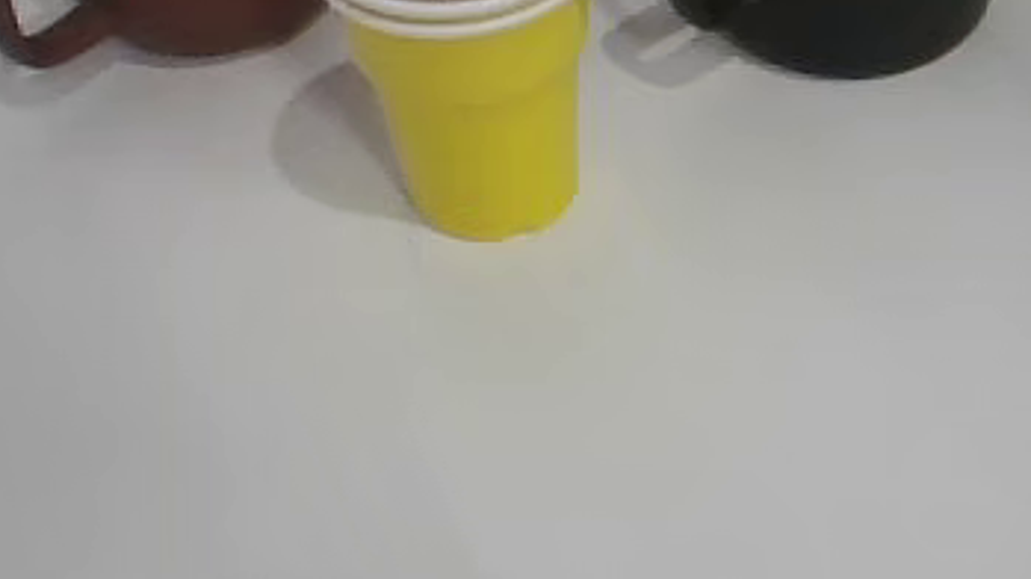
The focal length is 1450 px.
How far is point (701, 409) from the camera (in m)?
0.360
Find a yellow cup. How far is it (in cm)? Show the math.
Pixel: (480, 81)
Opposite edges: (353, 41), (583, 41)
Span in pixels = 583 − 353 = 230 px
Physical span ≈ 5.6 cm
Distance from the camera = focal length × physical span / span in pixels = 1450 × 5.6 / 230 = 35.3 cm
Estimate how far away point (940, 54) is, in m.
0.442
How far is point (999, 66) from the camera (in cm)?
43.9
